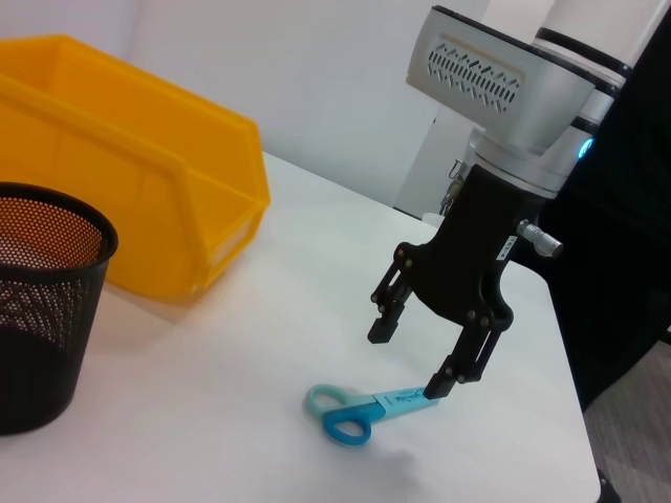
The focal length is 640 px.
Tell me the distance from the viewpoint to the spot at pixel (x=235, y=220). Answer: about 0.493 meters
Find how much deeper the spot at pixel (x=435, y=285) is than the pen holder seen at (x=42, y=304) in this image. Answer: about 0.088 meters
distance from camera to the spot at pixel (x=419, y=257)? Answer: about 0.390 meters
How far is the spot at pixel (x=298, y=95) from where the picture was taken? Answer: about 0.834 meters
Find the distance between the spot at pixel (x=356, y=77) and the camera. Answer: about 0.818 meters
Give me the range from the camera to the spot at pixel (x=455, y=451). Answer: about 0.453 meters
